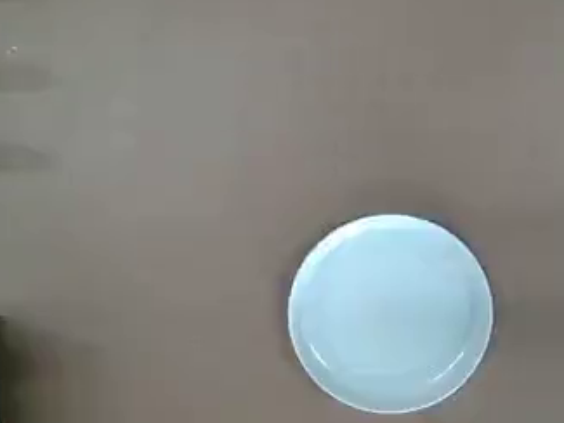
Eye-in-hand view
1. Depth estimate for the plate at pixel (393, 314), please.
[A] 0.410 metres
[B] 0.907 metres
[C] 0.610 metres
C
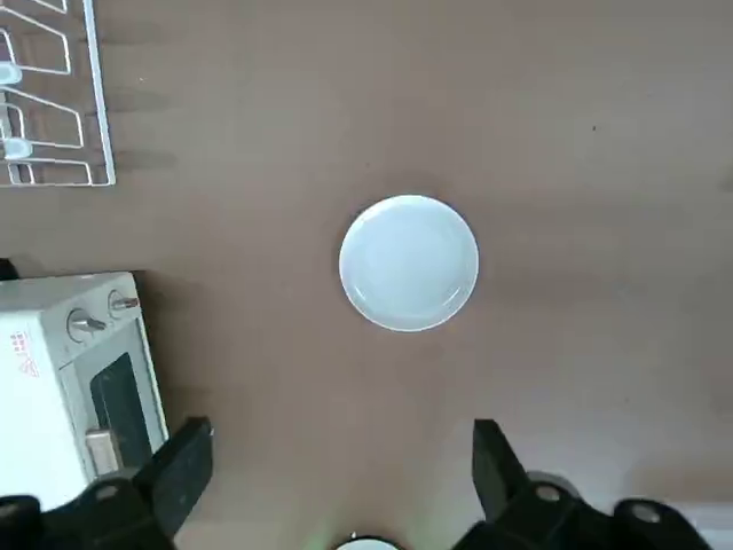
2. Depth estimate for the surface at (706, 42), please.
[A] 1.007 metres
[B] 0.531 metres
B
